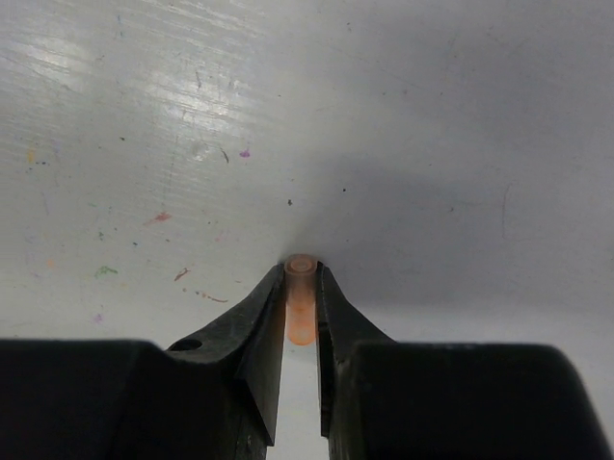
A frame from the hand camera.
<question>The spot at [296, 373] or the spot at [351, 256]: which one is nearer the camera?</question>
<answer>spot at [351, 256]</answer>
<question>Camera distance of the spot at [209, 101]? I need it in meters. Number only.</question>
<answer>0.12</answer>
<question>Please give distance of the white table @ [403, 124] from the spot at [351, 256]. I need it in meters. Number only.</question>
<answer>0.05</answer>
